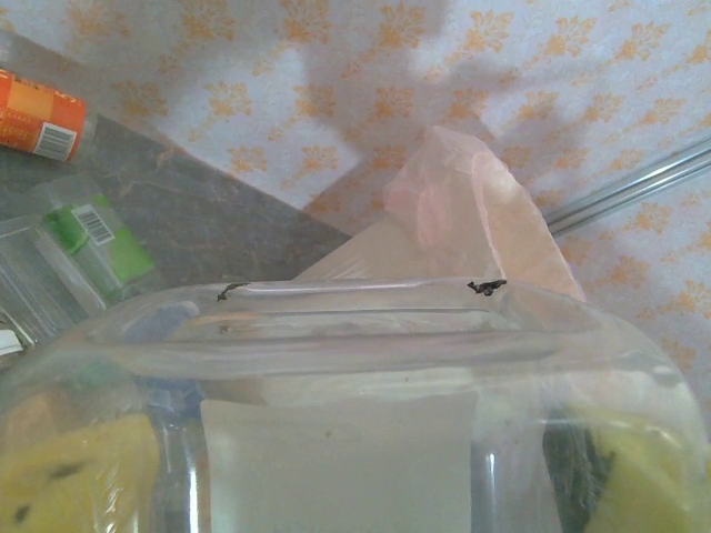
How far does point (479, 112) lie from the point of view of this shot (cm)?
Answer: 55.1 cm.
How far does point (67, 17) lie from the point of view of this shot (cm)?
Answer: 38.6 cm.
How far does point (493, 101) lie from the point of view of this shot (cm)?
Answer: 53.8 cm.
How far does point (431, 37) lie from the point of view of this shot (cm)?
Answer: 45.2 cm.
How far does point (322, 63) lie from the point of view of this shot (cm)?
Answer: 46.2 cm.
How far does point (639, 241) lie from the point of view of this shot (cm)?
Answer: 69.2 cm.
